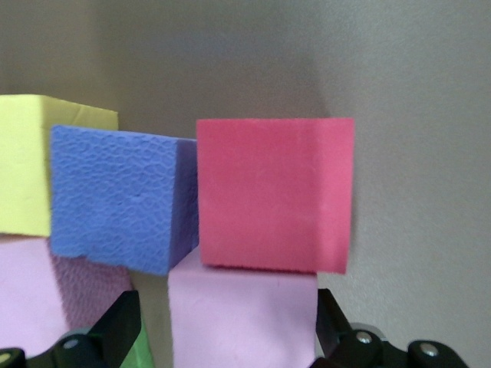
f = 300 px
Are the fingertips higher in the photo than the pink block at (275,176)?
no
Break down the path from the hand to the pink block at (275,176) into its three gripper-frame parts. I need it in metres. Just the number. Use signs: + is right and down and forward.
[0.021, -0.069, -0.047]
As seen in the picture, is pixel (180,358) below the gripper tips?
yes
